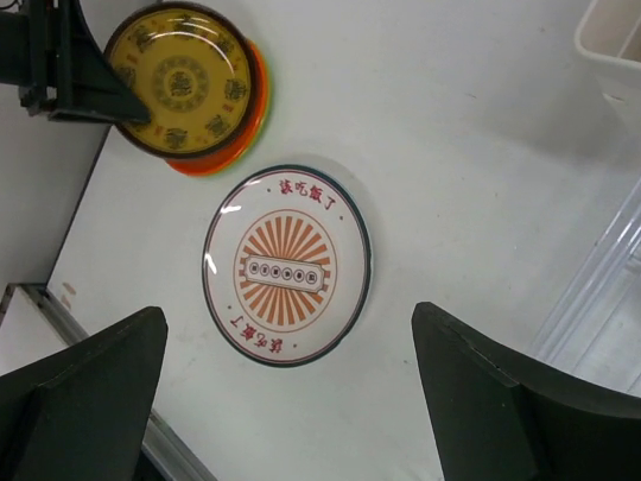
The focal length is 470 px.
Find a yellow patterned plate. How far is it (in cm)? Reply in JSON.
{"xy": [177, 52], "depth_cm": 45.7}
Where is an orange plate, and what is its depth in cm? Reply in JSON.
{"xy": [216, 160], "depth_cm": 46.0}
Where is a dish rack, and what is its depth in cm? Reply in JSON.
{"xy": [607, 333], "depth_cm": 30.6}
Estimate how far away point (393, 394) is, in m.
0.377
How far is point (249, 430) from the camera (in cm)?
44.7
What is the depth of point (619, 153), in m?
0.309
